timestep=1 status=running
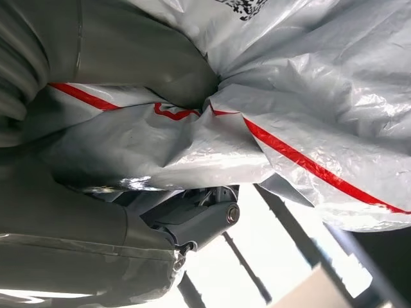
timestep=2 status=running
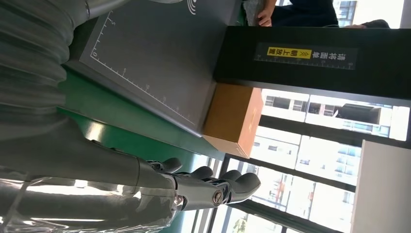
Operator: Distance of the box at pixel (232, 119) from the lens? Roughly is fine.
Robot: Roughly 0.53m.
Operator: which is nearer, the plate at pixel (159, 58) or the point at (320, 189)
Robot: The plate at pixel (159, 58).
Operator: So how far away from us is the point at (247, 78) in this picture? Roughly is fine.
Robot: The camera is 0.47m from the point at (247, 78).
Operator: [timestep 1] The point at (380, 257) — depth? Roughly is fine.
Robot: 0.27m.
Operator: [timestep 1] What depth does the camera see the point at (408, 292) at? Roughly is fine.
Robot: It's 0.26m away.
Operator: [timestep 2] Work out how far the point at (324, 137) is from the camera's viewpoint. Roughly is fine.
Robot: 2.82m or so.
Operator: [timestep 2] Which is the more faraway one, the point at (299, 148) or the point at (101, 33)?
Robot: It would be the point at (299, 148).
